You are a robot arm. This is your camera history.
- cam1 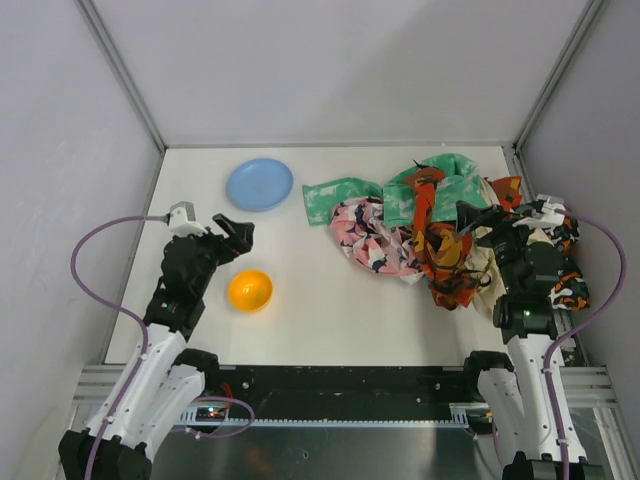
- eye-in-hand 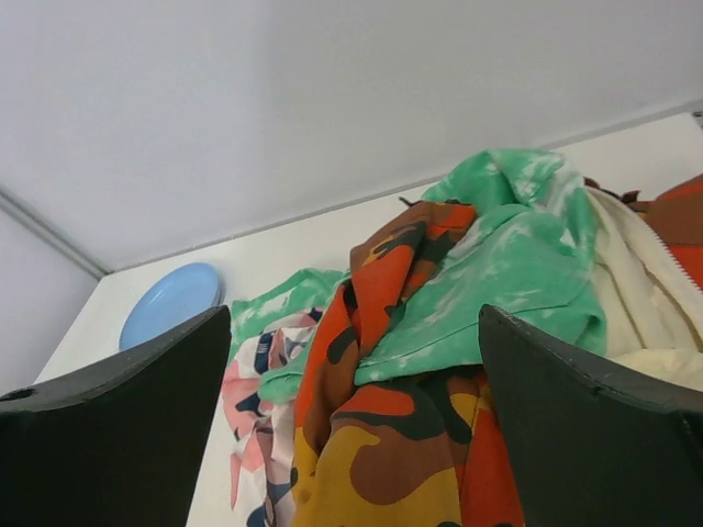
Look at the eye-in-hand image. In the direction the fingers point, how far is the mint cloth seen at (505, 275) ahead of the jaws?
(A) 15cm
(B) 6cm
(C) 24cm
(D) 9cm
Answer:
D
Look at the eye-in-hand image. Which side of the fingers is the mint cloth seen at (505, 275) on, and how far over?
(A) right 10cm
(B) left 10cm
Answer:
A
